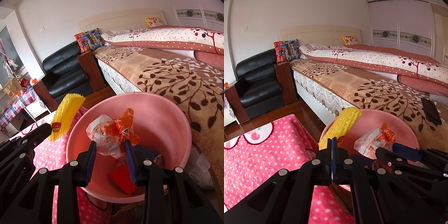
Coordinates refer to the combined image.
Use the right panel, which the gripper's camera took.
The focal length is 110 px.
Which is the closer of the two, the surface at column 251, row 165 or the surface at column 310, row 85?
The surface at column 251, row 165
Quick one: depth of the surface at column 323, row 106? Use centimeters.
74.4cm
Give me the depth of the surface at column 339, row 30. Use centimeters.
173.5cm
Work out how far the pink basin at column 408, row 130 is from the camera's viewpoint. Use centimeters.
21.9cm
